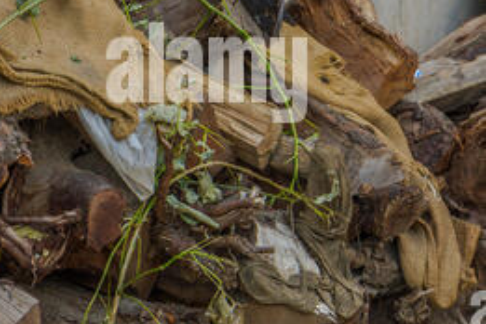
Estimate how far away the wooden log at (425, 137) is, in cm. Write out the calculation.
Opposite edges: (404, 99), (442, 174)
Actual size ≈ 35.1 cm
Size in pixels = √((442 − 404)² + (174 − 99)²) = 84 px
Focal length ≈ 1140 px
Distance from the camera = focal length × actual size / size in pixels = 1140 × 35.1 / 84 = 476.4 cm
